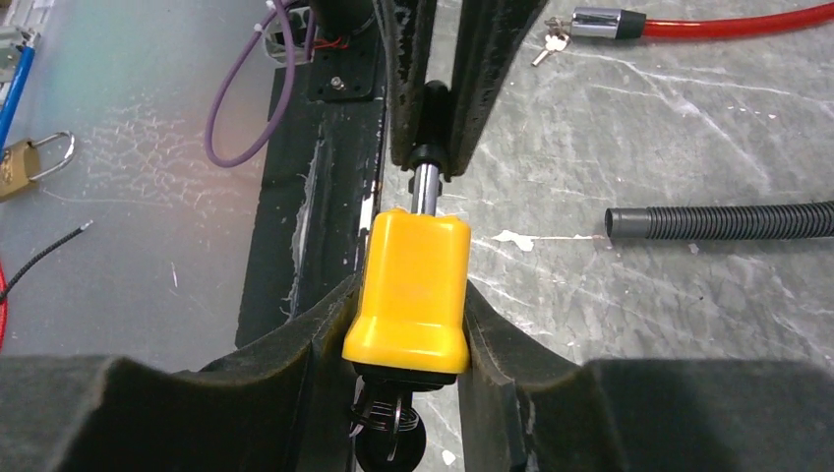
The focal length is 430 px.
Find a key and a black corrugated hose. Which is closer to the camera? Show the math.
Key: pixel (554, 39), depth: about 39.9 cm
Black corrugated hose: pixel (768, 221), depth: about 29.8 cm
Compare the depths: 29.8 < 39.9
Answer: black corrugated hose
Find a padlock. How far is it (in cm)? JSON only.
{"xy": [22, 174], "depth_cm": 48.8}
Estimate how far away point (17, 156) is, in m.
0.494
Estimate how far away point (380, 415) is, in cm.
10.3
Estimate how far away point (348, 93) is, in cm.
42.4
